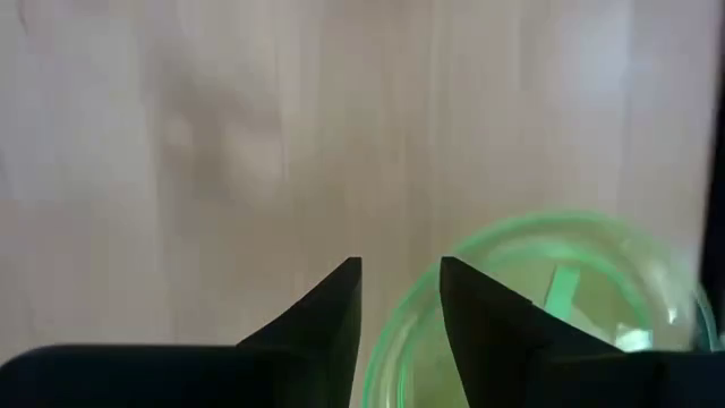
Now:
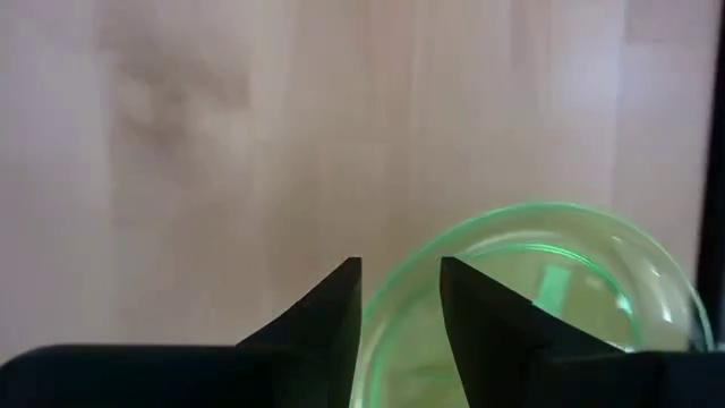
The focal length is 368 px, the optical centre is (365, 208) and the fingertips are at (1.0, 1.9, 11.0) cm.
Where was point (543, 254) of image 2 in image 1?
[555, 258]
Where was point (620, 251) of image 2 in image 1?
[628, 254]
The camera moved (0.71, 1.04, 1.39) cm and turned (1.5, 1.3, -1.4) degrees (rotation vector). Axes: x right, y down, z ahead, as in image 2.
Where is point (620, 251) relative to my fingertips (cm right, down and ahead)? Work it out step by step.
Match in image 1: (628, 254)
Lens distortion: small, but the shift is too small to rely on once the turn is undone
Depth by eye: about 16.0 cm
Right of the camera = (x - centre x) * depth / focal length = (620 - 365) * 16.0 / 368 = 11.1 cm
Down from the camera = (y - centre y) * depth / focal length = (251 - 208) * 16.0 / 368 = 1.9 cm
From the fingertips = (right, down, depth) - fingertips = (11.1, 1.9, 16.0) - (1.0, 1.9, 11.0) = (10.1, 0.0, 5.0) cm
Between the fingers? no
